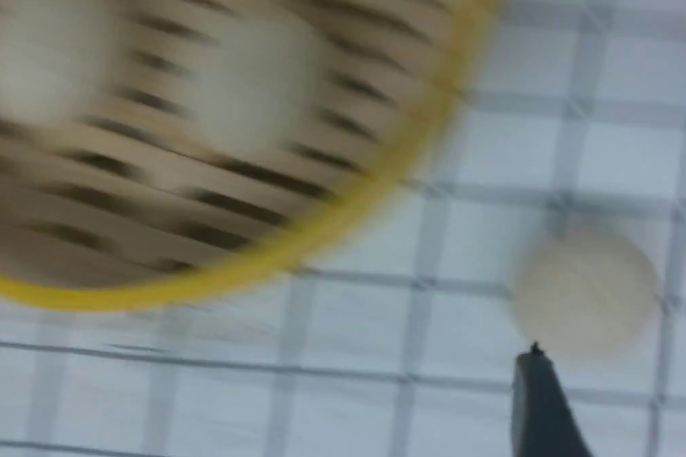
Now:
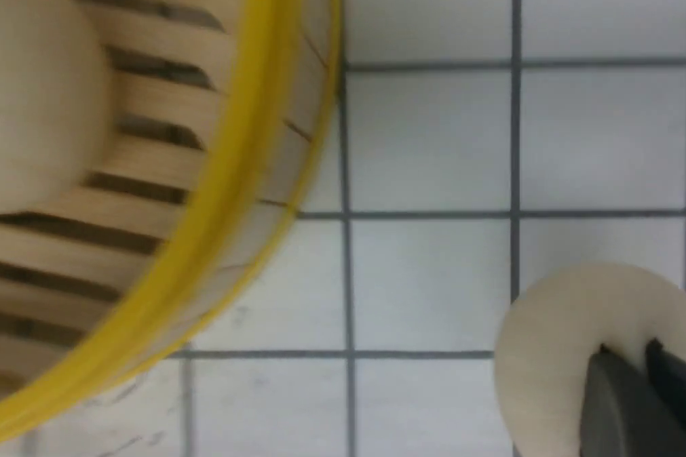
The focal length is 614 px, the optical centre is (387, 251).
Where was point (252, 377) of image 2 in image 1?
[358, 292]
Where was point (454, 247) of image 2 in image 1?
[516, 211]
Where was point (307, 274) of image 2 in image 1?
[406, 221]
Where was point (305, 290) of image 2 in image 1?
[403, 232]
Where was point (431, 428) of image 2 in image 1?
[485, 343]
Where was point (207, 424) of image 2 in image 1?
[321, 324]
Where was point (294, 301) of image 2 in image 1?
[394, 240]
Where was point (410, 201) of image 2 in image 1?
[487, 175]
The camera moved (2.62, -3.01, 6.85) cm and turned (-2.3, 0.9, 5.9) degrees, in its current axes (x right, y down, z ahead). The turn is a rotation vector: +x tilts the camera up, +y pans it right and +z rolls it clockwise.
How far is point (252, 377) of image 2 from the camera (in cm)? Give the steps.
Same point in image 1: (358, 292)
Lens distortion: small
Corrected for the turn = (358, 292) rotated by (2.3, -0.9, -5.9) degrees = (352, 271)
Disparity in y = 271 − 377 = -106 px
Pixels from centre = 271 − 251 = 20 px
Depth = (focal length × move down − pixels from centre × move ahead) ÷ disparity = (614 × (-3.01) − 20 × 6.85) ÷ (-106) = (-1848.14 − 137) ÷ (-106) = -1985.14 ÷ (-106) = 18.7 cm
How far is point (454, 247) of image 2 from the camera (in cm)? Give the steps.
Same point in image 1: (516, 211)
Lens distortion: small
Corrected for the turn = (516, 211) rotated by (2.3, -0.9, -5.9) degrees = (500, 174)
Disparity in y = 174 − 247 = -73 px
Pixels from centre = 174 − 251 = -77 px
Depth = (focal length × move down − pixels from centre × move ahead) ÷ disparity = (614 × (-3.01) − (-77) × 6.85) ÷ (-73) = (-1848.14 − (-527.45)) ÷ (-73) = -1320.69 ÷ (-73) = 18.1 cm
